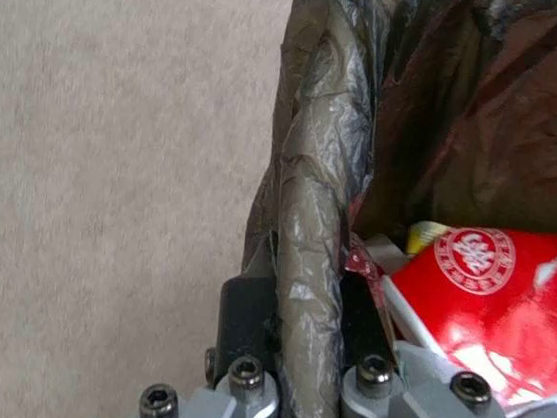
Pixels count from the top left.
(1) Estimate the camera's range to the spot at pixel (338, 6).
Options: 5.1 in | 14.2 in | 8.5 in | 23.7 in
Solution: 5.1 in
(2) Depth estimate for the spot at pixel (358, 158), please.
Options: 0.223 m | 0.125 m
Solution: 0.125 m
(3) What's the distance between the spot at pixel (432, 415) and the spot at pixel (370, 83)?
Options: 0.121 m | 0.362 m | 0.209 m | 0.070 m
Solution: 0.070 m
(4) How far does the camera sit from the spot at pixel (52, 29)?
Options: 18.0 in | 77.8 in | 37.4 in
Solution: 18.0 in
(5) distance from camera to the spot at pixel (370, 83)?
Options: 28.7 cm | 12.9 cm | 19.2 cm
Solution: 12.9 cm
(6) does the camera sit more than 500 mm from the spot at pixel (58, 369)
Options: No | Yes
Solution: No
